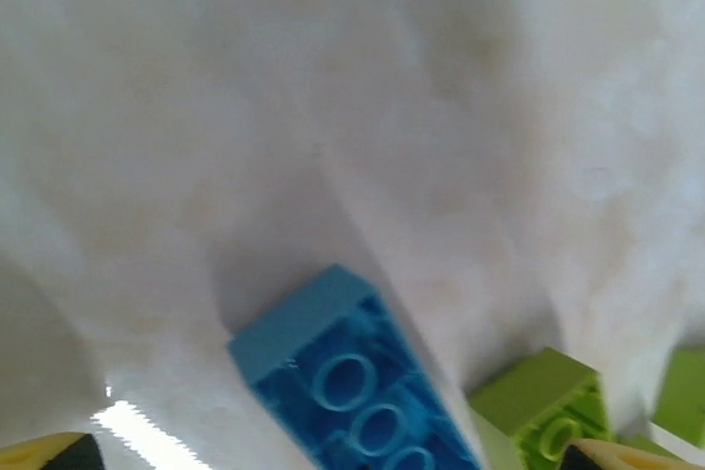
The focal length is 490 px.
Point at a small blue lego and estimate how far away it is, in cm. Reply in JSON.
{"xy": [327, 361], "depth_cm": 10.3}
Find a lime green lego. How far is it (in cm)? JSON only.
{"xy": [693, 410], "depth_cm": 17.5}
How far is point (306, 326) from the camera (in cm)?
10.1
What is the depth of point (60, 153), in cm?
9.1
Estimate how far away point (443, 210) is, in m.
0.126
